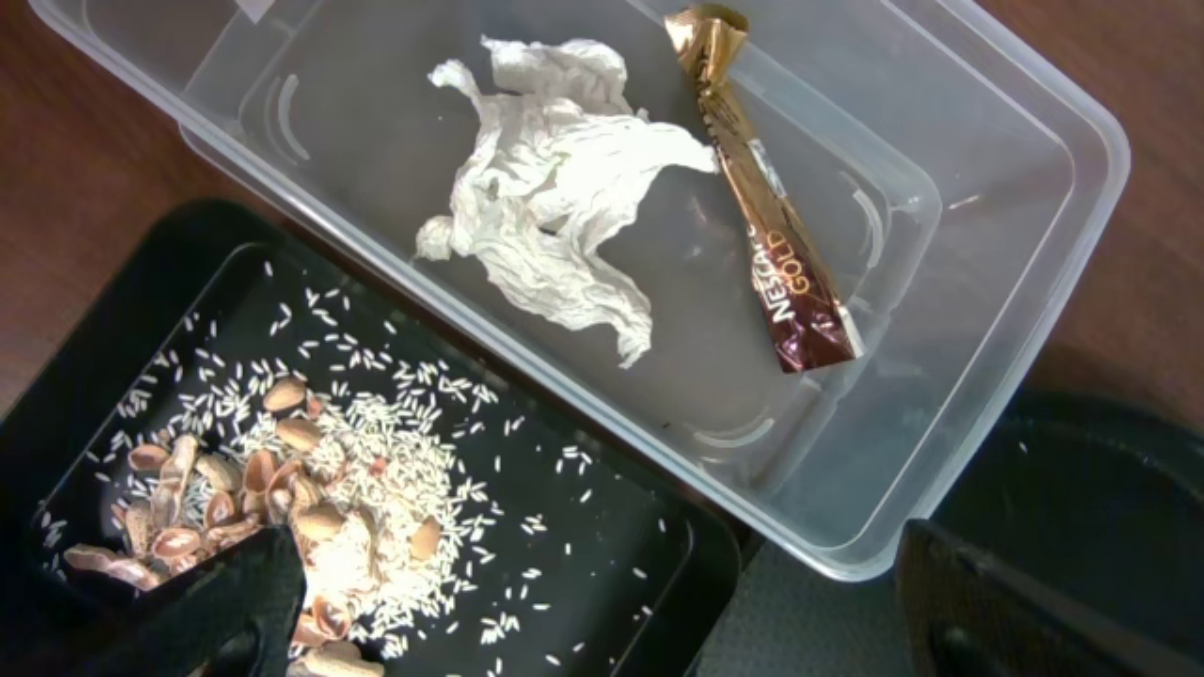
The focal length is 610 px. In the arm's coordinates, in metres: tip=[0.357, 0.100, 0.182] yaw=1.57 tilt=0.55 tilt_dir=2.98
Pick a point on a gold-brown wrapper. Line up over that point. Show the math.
Gold-brown wrapper: pixel (813, 331)
Spot straight below the gripper: (558, 449)
Gap right in the picture ~ 0.111 m
Gap up in the picture ~ 0.055 m
Picture right, in the arm's axes = (cos(yaw), sin(yaw)) = (cos(1.57), sin(1.57)) = (0.001, 1.000)
Picture up, in the arm's axes = (-sin(yaw), cos(yaw)) = (-1.000, 0.001)
Move = gap right * picture right + gap up * picture up = 0.111 * (0.001, 1.000) + 0.055 * (-1.000, 0.001) = (-0.055, 0.111) m
New position = tip + move = (0.357, 0.100) + (-0.055, 0.111) = (0.302, 0.211) m
Distance to move = sqrt((-0.055)**2 + 0.111**2) = 0.124 m
Lined up already (within 0.02 m)? 0.124 >= 0.02, so no
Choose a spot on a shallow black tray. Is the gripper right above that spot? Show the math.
Shallow black tray: pixel (194, 275)
Spot straight below the gripper: (558, 449)
Gap right in the picture ~ -0.161 m
Gap up in the picture ~ 0.075 m
Picture right, in the arm's axes = (cos(yaw), sin(yaw)) = (cos(1.57), sin(1.57)) = (0.001, 1.000)
Picture up, in the arm's axes = (-sin(yaw), cos(yaw)) = (-1.000, 0.001)
Move = gap right * picture right + gap up * picture up = -0.161 * (0.001, 1.000) + 0.075 * (-1.000, 0.001) = (-0.075, -0.161) m
New position = tip + move = (0.357, 0.100) + (-0.075, -0.161) = (0.282, -0.061) m
Distance to move = sqrt((-0.075)**2 + (-0.161)**2) = 0.178 m
Lined up (within 0.02 m)? 0.178 >= 0.02, so no
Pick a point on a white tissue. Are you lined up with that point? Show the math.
White tissue: pixel (570, 157)
Spot straight below the gripper: (558, 449)
Gap right in the picture ~ 0.001 m
Gap up in the picture ~ 0.120 m
Picture right, in the arm's axes = (cos(yaw), sin(yaw)) = (cos(1.57), sin(1.57)) = (0.001, 1.000)
Picture up, in the arm's axes = (-sin(yaw), cos(yaw)) = (-1.000, 0.001)
Move = gap right * picture right + gap up * picture up = 0.001 * (0.001, 1.000) + 0.120 * (-1.000, 0.001) = (-0.120, 0.001) m
New position = tip + move = (0.357, 0.100) + (-0.120, 0.001) = (0.237, 0.101) m
Distance to move = sqrt((-0.120)**2 + 0.001**2) = 0.120 m
Lined up (within 0.02 m)? 0.120 >= 0.02, so no
